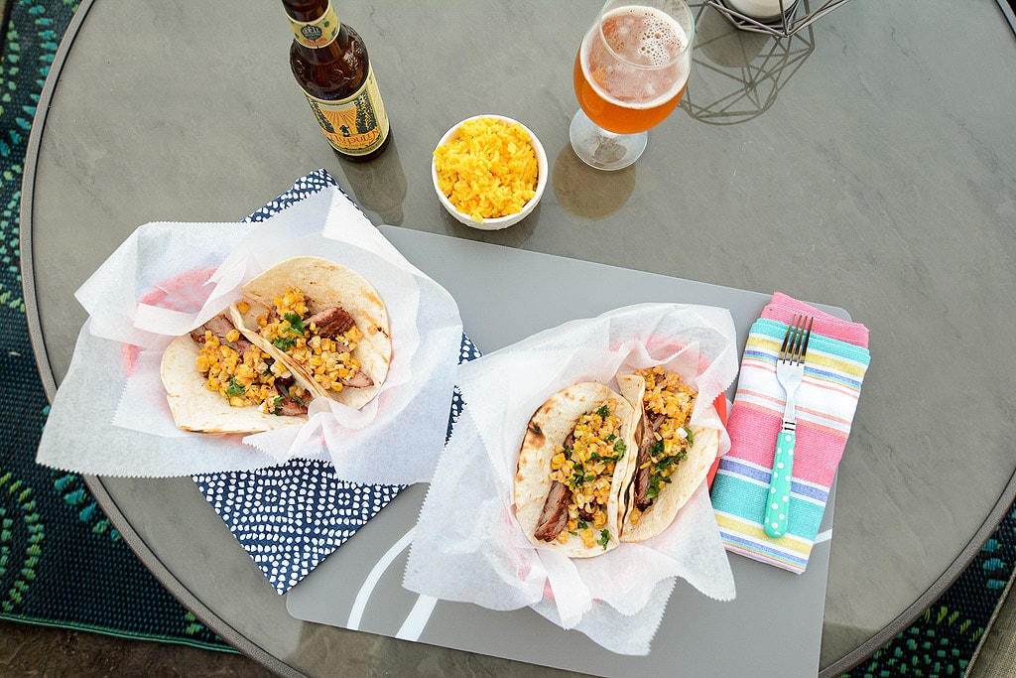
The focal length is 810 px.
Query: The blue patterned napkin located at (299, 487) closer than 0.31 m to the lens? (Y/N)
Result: N
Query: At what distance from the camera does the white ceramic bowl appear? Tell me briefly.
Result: Around 0.684 m.
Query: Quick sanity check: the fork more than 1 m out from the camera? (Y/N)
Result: N
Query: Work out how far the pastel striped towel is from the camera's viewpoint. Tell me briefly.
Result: That's 0.693 m.
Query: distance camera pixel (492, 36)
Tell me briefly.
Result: The depth is 0.774 m.
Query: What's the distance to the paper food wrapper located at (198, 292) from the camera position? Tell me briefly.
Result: Somewhere near 0.691 m.
